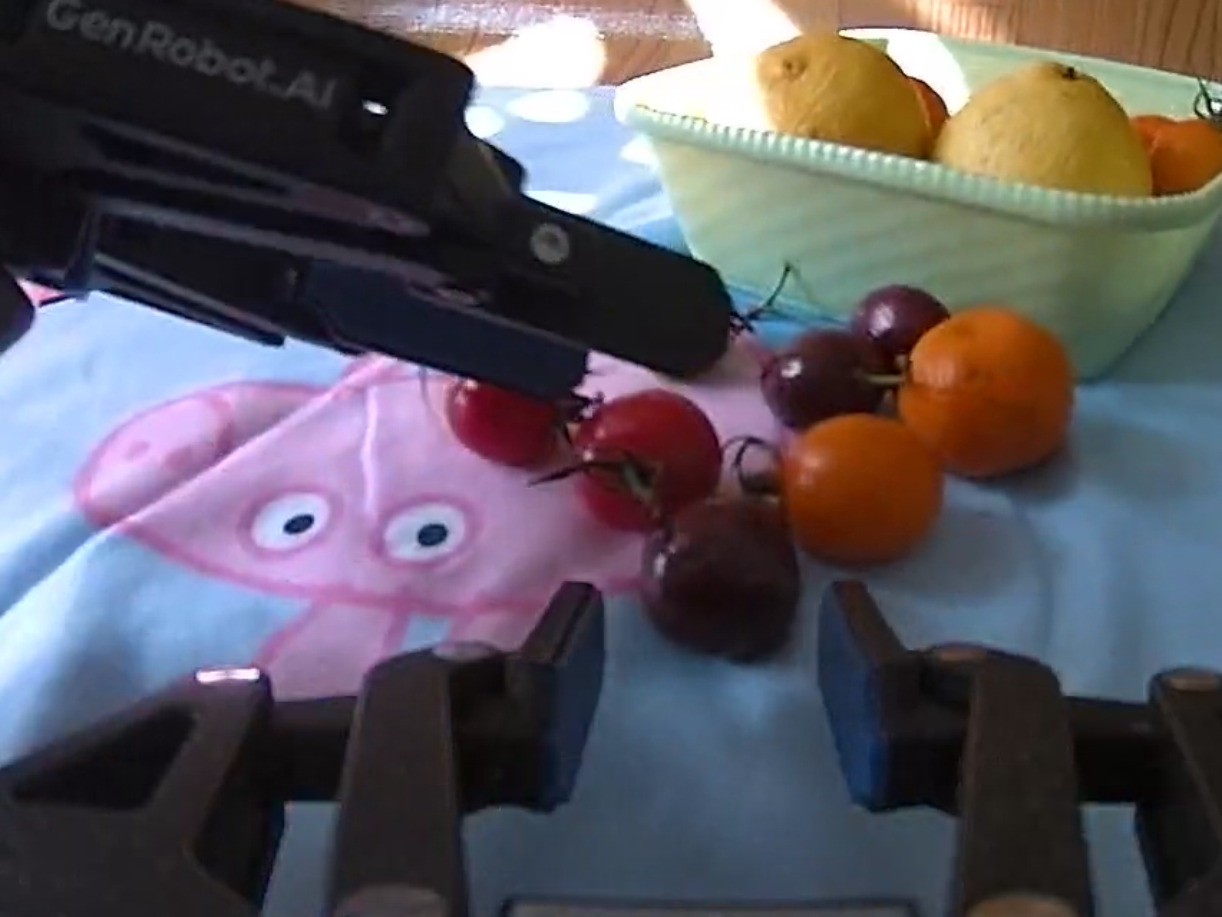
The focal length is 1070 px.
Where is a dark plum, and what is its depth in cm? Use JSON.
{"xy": [717, 570], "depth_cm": 17.8}
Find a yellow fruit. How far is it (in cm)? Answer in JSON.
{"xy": [1044, 122], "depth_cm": 27.9}
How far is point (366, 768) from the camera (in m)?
0.075
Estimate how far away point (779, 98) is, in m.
0.302
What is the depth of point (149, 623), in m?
0.189
